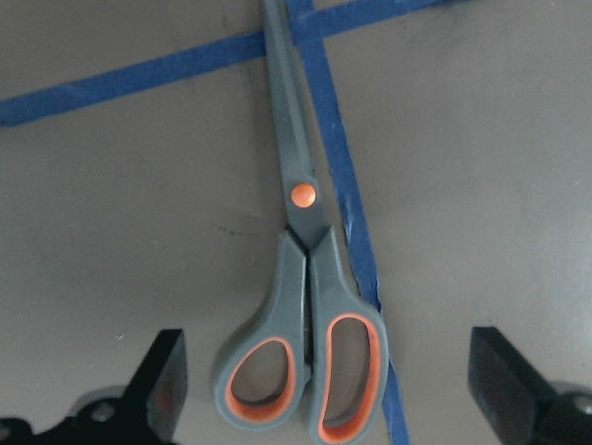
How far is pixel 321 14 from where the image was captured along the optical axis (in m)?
0.186

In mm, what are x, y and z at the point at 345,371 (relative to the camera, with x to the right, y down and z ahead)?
(24, 72, 230)

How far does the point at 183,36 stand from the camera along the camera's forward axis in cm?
18.4

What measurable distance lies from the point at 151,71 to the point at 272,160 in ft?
0.195

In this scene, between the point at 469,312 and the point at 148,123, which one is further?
the point at 469,312

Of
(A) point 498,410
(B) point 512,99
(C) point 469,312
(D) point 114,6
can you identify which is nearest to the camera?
(A) point 498,410

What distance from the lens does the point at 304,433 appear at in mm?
238

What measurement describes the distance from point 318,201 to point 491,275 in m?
0.091

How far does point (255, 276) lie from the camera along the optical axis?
8.39 inches

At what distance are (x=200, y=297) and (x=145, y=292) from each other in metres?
0.025

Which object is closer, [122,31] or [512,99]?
[122,31]

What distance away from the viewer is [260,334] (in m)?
0.215

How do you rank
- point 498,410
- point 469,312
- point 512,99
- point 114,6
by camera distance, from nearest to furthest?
point 498,410
point 114,6
point 512,99
point 469,312

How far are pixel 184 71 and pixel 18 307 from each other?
0.126 meters

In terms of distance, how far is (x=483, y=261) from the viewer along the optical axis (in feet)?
0.726

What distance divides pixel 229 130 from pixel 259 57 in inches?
1.24

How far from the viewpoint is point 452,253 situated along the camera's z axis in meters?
0.219

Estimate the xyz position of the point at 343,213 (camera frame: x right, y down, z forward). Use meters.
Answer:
(0.021, -0.004, 0.209)

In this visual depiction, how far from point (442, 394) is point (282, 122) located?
0.157 m

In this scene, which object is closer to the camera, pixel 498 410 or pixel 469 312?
pixel 498 410

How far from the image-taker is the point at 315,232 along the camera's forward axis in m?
0.208

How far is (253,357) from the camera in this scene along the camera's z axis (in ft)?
0.733

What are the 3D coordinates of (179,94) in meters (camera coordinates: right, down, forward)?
(-0.047, -0.051, 0.190)
